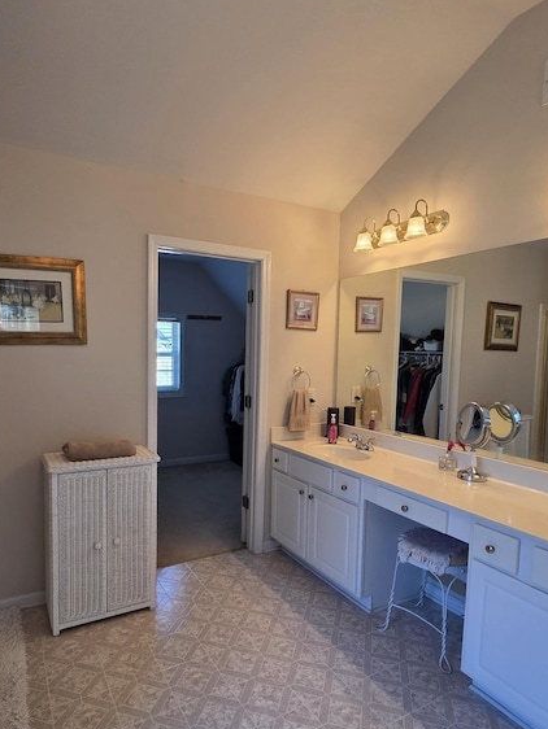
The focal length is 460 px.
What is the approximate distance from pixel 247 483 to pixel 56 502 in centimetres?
143

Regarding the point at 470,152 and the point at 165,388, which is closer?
the point at 470,152

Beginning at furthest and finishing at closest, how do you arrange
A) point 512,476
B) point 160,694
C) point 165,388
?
1. point 165,388
2. point 512,476
3. point 160,694

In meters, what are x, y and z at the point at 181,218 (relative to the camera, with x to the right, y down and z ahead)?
(-0.57, -0.87, 2.79)

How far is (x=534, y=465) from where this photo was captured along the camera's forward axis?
2.21 metres

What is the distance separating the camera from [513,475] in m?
2.27

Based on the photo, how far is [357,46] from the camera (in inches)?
88.5

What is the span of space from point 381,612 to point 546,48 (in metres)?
2.84

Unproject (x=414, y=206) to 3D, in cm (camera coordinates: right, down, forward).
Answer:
(81, -90, 280)

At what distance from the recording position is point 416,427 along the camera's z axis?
2847 millimetres

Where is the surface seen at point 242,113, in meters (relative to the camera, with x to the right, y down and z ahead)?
(-0.18, -1.30, 2.48)

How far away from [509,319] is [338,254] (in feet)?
4.61

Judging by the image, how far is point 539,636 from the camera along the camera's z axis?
64.0 inches

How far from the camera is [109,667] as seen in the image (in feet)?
6.30

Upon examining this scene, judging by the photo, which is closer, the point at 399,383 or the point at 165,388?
the point at 399,383

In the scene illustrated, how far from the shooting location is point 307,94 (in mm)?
2439

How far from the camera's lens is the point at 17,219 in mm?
2325

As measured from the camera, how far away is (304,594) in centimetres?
264

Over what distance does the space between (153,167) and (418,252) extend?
1617mm

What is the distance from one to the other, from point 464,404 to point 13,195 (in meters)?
2.61

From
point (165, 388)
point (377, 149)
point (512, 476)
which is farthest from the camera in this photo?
point (165, 388)

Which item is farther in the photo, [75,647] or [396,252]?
[396,252]

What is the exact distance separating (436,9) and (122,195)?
1732 millimetres
